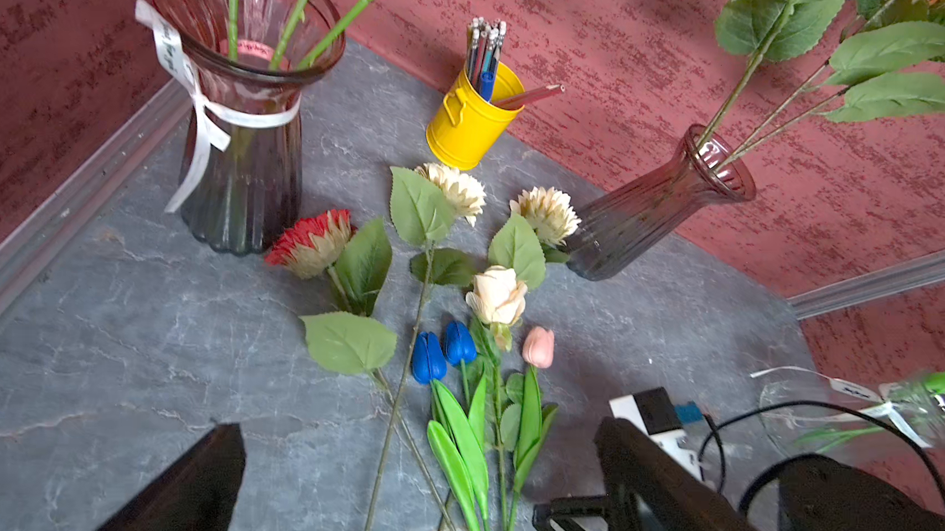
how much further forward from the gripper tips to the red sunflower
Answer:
I'd say 223 millimeters.
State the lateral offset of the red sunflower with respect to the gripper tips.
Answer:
95 millimeters left, roughly.
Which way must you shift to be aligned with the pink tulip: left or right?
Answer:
Easy: right.
